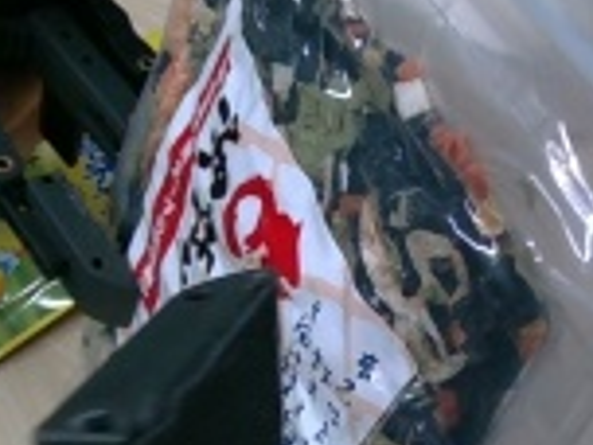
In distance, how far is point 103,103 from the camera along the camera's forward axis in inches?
10.48

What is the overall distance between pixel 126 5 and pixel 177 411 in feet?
1.492

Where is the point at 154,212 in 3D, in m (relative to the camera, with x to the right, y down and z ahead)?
(-0.033, -0.002, 0.217)

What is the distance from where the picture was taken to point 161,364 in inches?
3.13

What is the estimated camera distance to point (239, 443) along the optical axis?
86mm

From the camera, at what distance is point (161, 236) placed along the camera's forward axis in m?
0.212

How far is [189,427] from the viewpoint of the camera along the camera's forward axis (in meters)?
0.075

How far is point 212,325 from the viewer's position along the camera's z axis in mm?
87

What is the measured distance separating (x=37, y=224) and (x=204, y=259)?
2.46 inches

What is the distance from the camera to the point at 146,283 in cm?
21.9

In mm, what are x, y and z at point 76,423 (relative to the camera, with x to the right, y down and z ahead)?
(-17, 16, 71)

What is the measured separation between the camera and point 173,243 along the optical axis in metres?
0.207

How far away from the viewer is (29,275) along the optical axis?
1.139 ft

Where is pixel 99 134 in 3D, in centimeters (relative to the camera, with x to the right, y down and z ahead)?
(-5.6, -2.5, 26.9)
